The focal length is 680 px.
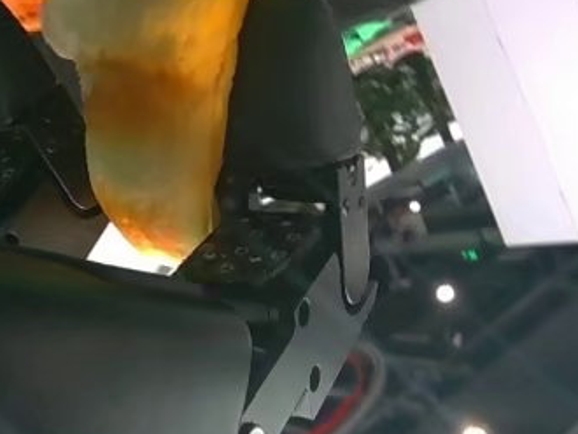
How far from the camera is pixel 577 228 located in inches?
99.47

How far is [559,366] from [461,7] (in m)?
2.31

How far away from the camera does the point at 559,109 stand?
238.3 cm

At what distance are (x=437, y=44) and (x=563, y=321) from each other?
2321 millimetres

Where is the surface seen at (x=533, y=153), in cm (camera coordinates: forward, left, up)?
(253.0, -89.8, 23.9)

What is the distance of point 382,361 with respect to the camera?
192.20 inches

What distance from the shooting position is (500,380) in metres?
4.09

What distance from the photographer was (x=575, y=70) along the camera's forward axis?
2.28 metres

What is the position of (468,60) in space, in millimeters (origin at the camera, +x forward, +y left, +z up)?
(2571, -683, 599)

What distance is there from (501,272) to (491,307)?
38.4 cm

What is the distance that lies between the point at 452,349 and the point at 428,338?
0.860 feet

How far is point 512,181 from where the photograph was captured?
2.65m

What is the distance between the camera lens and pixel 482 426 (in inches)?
152.37

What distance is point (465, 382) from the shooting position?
425.9 centimetres

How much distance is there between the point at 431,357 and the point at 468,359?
0.29m

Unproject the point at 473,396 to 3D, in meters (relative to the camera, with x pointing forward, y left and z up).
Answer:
(4.112, -1.065, -1.029)

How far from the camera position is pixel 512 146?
2589 mm
